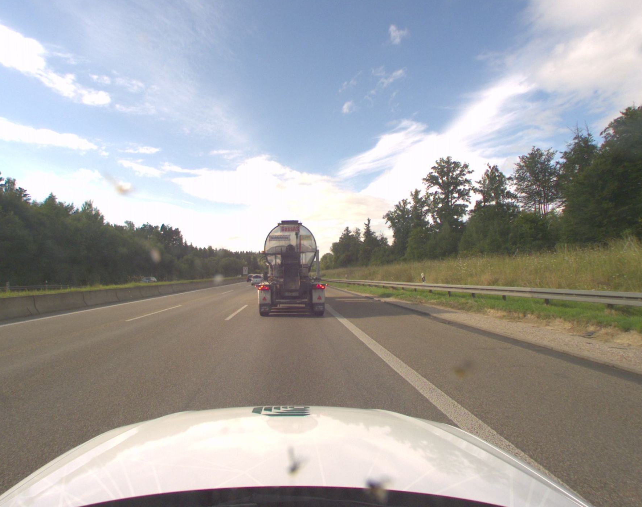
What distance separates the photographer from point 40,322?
10.9m

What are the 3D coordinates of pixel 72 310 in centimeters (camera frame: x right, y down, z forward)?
(-1143, 256, 1464)

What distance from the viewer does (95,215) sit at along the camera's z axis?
191ft

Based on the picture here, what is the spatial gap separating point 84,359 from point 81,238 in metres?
56.3

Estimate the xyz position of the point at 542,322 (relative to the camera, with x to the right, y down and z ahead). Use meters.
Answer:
(6.01, 1.92, 10.58)

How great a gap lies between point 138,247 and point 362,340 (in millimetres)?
71204

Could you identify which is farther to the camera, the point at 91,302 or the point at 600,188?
the point at 600,188

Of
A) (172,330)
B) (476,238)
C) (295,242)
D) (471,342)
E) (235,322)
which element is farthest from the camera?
(476,238)

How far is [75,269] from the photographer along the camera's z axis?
47977 millimetres

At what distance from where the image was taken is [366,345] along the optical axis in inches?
290

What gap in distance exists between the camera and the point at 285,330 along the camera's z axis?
9.31m

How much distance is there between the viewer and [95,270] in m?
56.0

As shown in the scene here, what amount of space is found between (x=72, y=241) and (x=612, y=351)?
58.7 m

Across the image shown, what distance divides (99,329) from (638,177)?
53442mm

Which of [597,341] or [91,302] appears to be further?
[91,302]

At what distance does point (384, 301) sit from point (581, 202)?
36.5 meters

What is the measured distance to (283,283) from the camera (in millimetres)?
12320

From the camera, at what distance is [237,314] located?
13.3 metres

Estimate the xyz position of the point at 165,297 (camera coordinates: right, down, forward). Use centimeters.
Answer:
(-1133, 309, 2398)

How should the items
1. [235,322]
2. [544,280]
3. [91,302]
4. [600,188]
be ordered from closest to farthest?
[235,322] → [544,280] → [91,302] → [600,188]

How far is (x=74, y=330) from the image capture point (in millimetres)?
9115

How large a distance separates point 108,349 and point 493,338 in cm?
840

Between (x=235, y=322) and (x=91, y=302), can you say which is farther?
(x=91, y=302)
